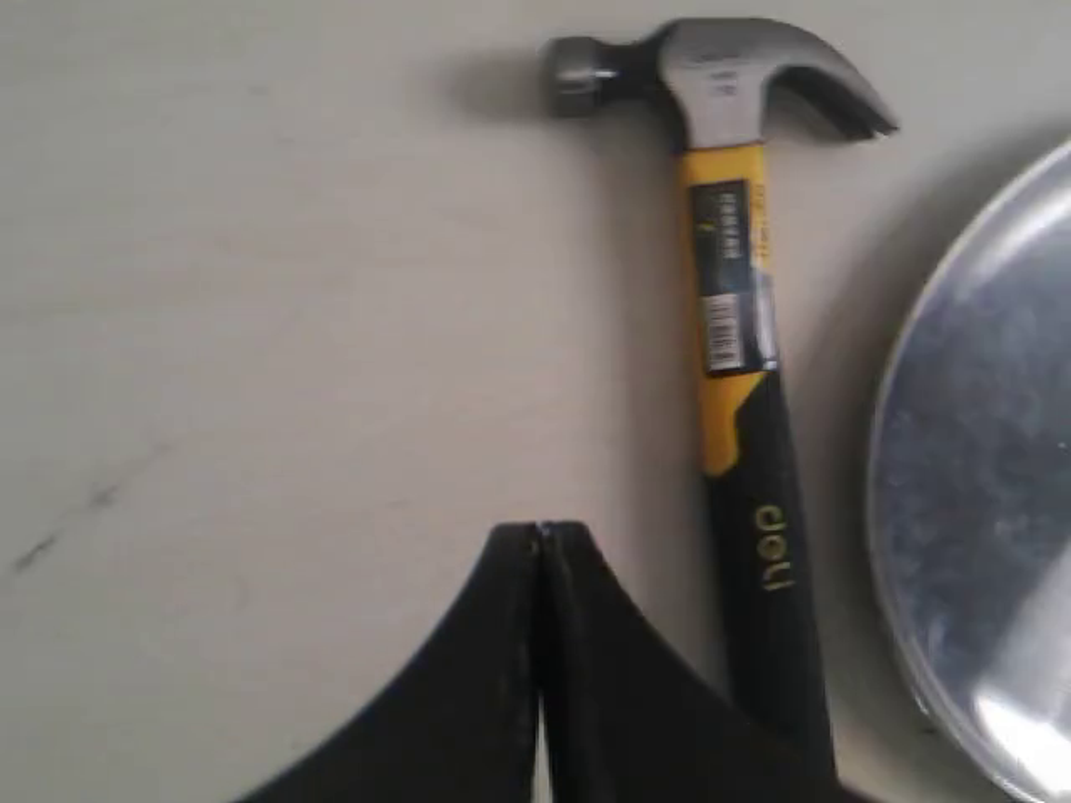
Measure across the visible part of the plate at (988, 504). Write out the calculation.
Physical size ~ 18.0 cm
Edge pixels: (968, 225), (968, 753)
Size in pixels = 753 - 225 = 528 px
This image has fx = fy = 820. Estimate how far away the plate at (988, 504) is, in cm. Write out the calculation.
Distance from the camera = focal length * physical size / size in pixels = 820 * 18.0 / 528 = 28.0 cm
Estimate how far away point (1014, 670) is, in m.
0.299
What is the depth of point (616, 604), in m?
0.092
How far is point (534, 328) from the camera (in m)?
0.276
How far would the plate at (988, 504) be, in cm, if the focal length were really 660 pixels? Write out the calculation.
Distance from the camera = focal length * physical size / size in pixels = 660 * 18.0 / 528 = 22.5 cm
